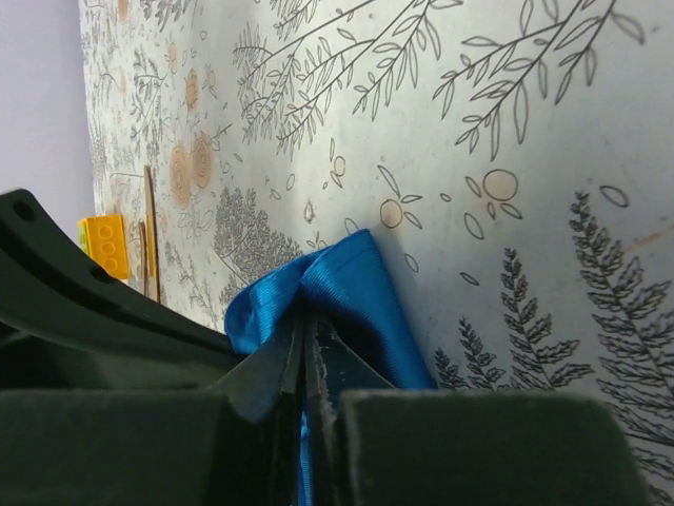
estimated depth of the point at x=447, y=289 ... 11.1 cm.
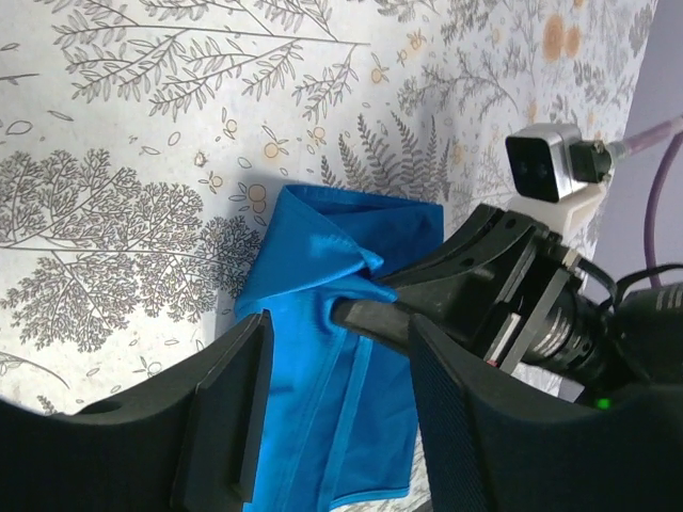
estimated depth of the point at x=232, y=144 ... 23.1 cm.
